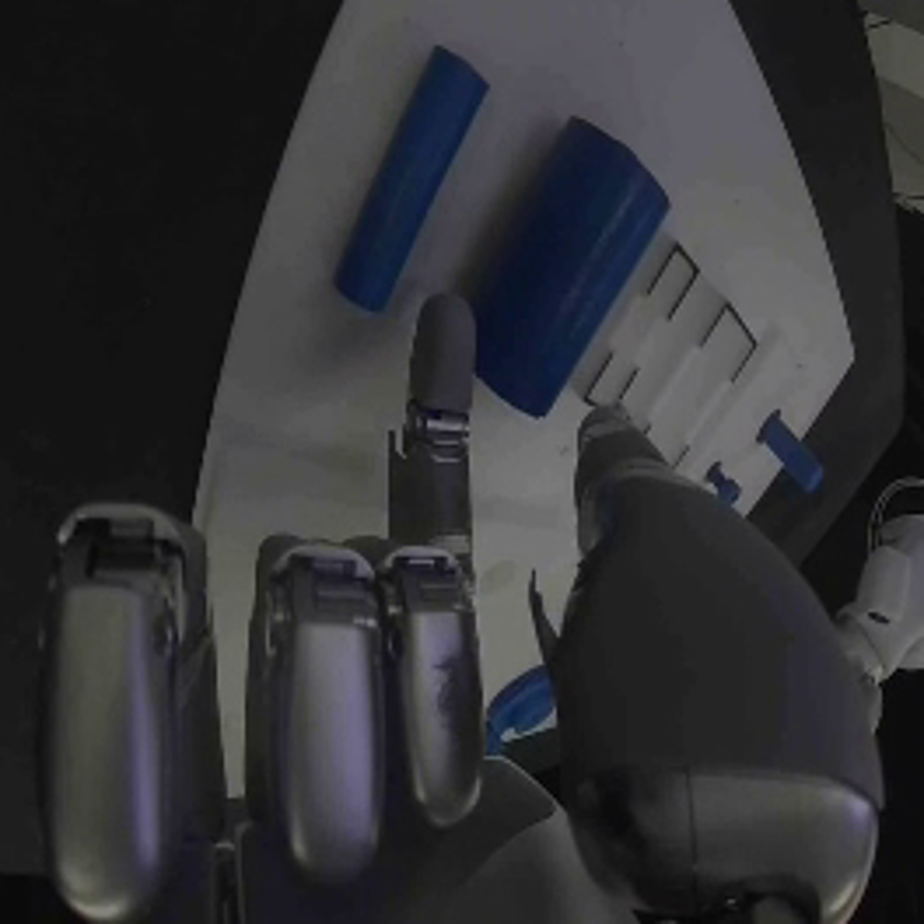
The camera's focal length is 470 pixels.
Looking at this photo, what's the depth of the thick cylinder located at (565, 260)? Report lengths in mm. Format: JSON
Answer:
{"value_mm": 110}
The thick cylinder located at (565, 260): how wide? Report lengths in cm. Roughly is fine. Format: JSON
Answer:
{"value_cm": 3}
